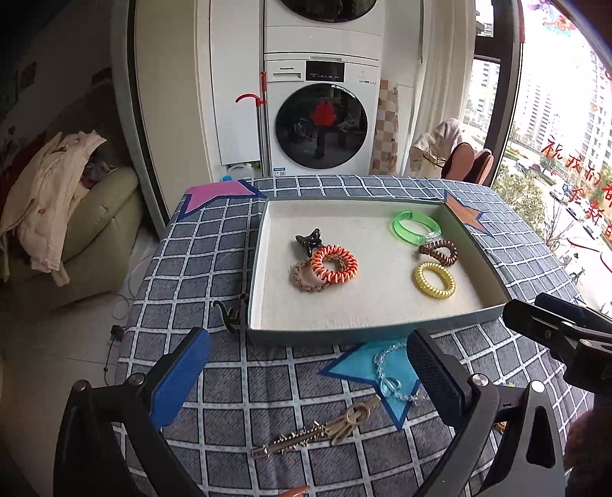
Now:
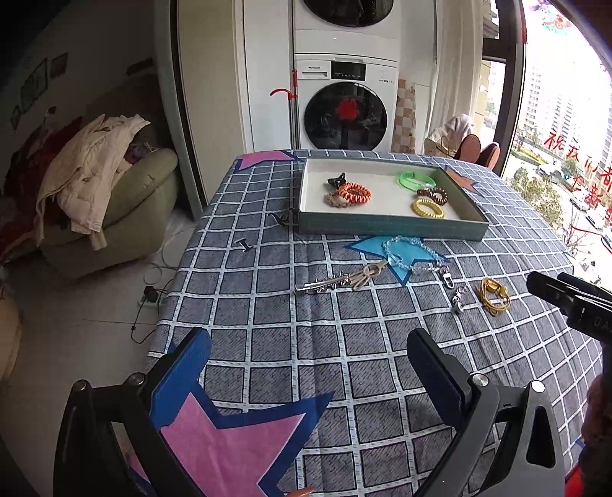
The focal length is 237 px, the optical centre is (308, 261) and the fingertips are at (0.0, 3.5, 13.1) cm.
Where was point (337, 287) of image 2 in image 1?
[310, 443]
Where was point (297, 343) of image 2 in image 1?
out of view
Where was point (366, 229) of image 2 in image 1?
[350, 336]
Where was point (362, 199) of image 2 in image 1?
[345, 275]
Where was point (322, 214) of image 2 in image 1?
[284, 332]
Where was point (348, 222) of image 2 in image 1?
[324, 336]
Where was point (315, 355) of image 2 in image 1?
out of view
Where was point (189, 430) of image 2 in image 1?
out of view
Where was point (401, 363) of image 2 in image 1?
out of view
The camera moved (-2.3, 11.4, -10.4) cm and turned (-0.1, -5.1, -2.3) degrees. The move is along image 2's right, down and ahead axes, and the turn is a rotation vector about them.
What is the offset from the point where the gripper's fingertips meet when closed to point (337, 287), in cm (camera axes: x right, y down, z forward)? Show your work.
Match in image 1: (310, 443)
Lens distortion: too large to triangulate
Depth by eye ≈ 24.9 cm
Right of the camera = (x - centre x) * depth / focal length = (337 - 308) * 24.9 / 237 = 3.0 cm
Down from the camera = (y - centre y) * depth / focal length = (287 - 261) * 24.9 / 237 = 2.7 cm
From the fingertips = (right, down, depth) - fingertips = (3.0, 2.7, 24.9) - (0.0, 3.5, 13.1) = (3.0, -0.8, 11.8) cm
Between the fingers? no
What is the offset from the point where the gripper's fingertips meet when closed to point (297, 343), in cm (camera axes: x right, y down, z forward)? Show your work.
Match in image 1: out of view, so can't triangulate
Depth by eye ≈ 20.3 cm
Right of the camera ≈ -1.0 cm
Down from the camera ≈ 7.4 cm
From the fingertips = (right, down, depth) - fingertips = (-1.0, 7.4, 20.3) - (0.0, 3.5, 13.1) = (-1.0, 3.9, 7.2) cm
Between the fingers? no
